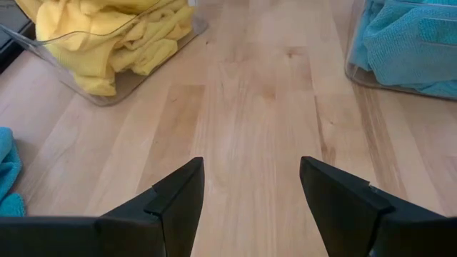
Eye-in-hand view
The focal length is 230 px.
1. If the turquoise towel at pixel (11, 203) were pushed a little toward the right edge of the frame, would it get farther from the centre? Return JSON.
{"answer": "no"}
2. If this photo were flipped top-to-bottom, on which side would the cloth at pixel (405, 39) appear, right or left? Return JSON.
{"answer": "right"}
